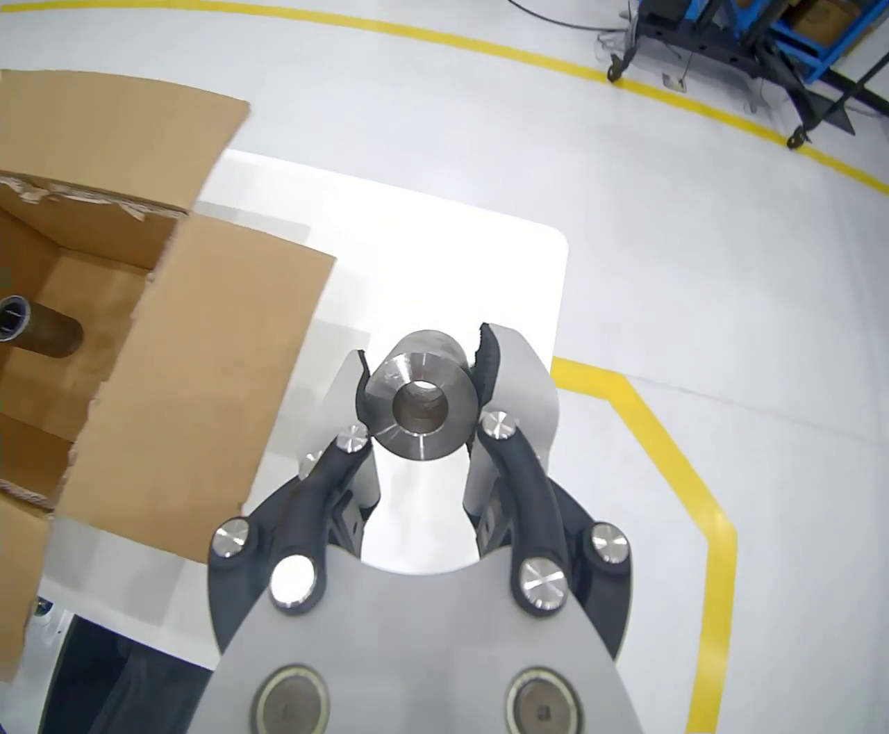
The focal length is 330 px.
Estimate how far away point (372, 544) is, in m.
0.343
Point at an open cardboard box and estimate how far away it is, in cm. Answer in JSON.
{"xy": [202, 362], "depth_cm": 22.6}
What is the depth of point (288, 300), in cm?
24.2
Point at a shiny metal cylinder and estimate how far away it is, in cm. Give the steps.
Location: (424, 410)
Opposite edges: (367, 399), (476, 392)
Apparent span = √((476 - 367)² + (399 - 392)²) = 109 px
Physical span ≈ 3.4 cm
Distance from the camera = focal length × physical span / apparent span = 330 × 3.4 / 109 = 10.3 cm
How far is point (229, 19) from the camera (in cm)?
143.3
